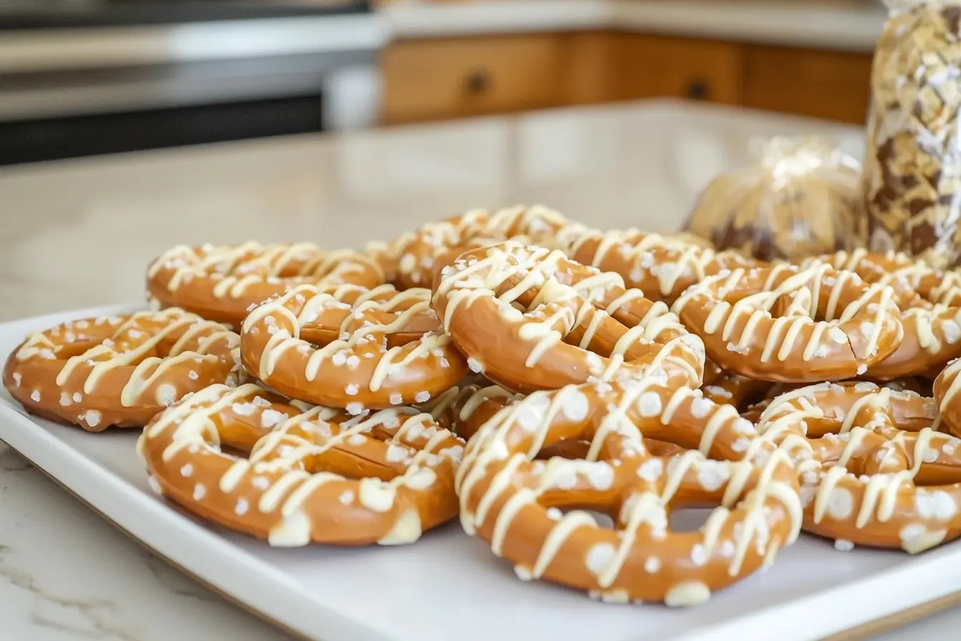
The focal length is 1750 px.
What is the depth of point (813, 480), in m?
0.436
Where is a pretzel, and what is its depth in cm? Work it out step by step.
Location: (626, 492)
Endpoints: (457, 478), (799, 509)
Size in the image = sqrt((799 - 457)^2 + (509 - 478)^2) = 343 px
Physical size ≈ 8.3 cm
Distance = focal length * physical size / size in the image = 1750 * 8.3 / 343 = 42.3 cm
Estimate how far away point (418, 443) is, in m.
0.448
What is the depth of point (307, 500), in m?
0.425
